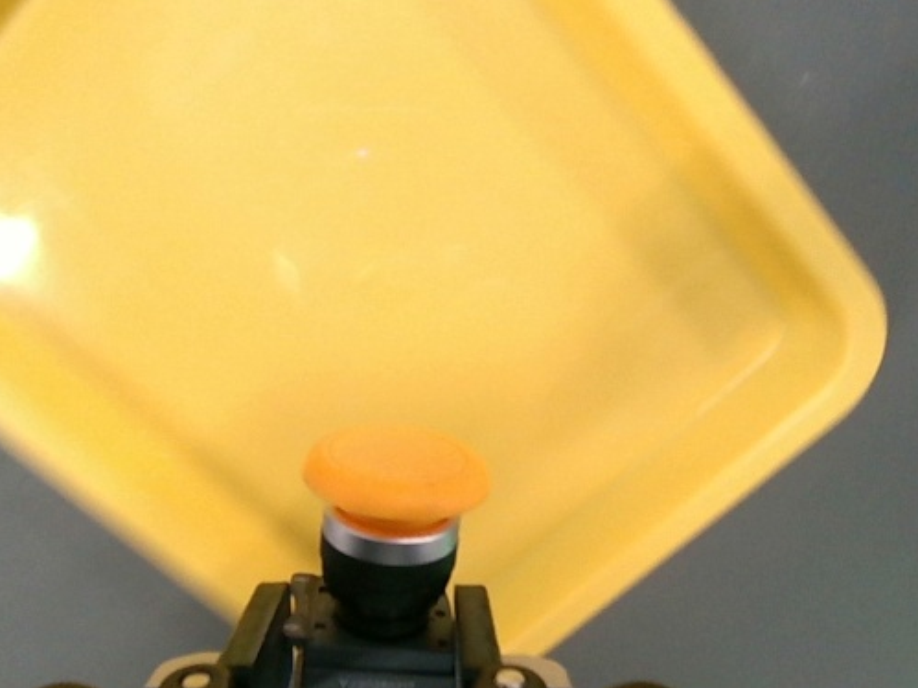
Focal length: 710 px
<question>I'm curious how wide the orange-yellow-capped button is. Tell me briefly.</question>
<answer>Just about 1.5 inches.</answer>
<question>From where this photo was taken, how far away is the orange-yellow-capped button? Tell me briefly.</question>
<answer>5.7 inches.</answer>
<question>Along the viewing direction, how far away is the yellow tray? Tell me briefly.</question>
<answer>It's 10.4 inches away.</answer>
